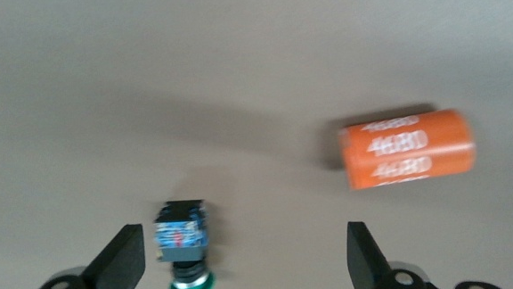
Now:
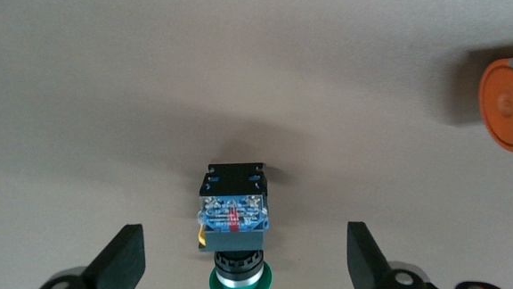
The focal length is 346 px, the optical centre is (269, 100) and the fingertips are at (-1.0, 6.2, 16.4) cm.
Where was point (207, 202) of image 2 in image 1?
[159, 226]
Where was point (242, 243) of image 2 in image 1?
[186, 255]
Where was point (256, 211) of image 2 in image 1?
[193, 232]
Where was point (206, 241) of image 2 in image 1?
[161, 254]
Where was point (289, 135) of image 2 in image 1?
[217, 179]
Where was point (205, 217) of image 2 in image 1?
[158, 237]
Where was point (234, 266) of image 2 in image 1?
[183, 272]
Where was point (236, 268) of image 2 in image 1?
[184, 274]
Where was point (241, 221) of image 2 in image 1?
[183, 239]
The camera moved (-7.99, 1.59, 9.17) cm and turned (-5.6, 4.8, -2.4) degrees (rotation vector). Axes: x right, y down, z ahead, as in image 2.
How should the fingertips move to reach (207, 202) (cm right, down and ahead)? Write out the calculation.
Match in image 1: (159, 226)
Lens distortion: small
Corrected for the turn = (159, 226) rotated by (5.6, -4.8, 2.4) degrees = (125, 187)
Parallax in x = 125 − 207 = -82 px
Pixels from centre = 125 − 269 = -144 px
Depth = (focal length × move right − pixels from centre × move ahead) / parallax = (346 × (-7.99) − (-144) × 9.17) / (-82) = (-2764.54 − (-1320.48)) / (-82) = -1444.06 / (-82) = 17.6 cm
Right of the camera = (x − centre x) × depth / focal length = (207 − 269) × 17.6 / 346 = -3.2 cm
Down from the camera = (y − centre y) × depth / focal length = (202 − 100) × 17.6 / 346 = 5.2 cm
From the fingertips = (right, down, depth) − fingertips = (-3.2, 5.2, 17.6) − (-1.0, 6.2, 16.4) = (-2.2, -1.0, 1.2) cm
Would closing now pinch that exact spot? maybe
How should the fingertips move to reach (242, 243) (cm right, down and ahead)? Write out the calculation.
Match in image 1: (186, 255)
Lens distortion: small
Corrected for the turn = (186, 255) rotated by (5.6, -4.8, 2.4) degrees = (153, 215)
Parallax in x = 153 − 242 = -89 px
Pixels from centre = 153 − 269 = -116 px
Depth = (focal length × move right − pixels from centre × move ahead) / parallax = (346 × (-7.99) − (-116) × 9.17) / (-89) = (-2764.54 − (-1063.72)) / (-89) = -1700.82 / (-89) = 19.1 cm
Right of the camera = (x − centre x) × depth / focal length = (242 − 269) × 19.1 / 346 = -1.5 cm
Down from the camera = (y − centre y) × depth / focal length = (243 − 100) × 19.1 / 346 = 7.9 cm
From the fingertips = (right, down, depth) − fingertips = (-1.5, 7.9, 19.1) − (-1.0, 6.2, 16.4) = (-0.5, 1.7, 2.7) cm
Would closing now pinch that exact spot? no
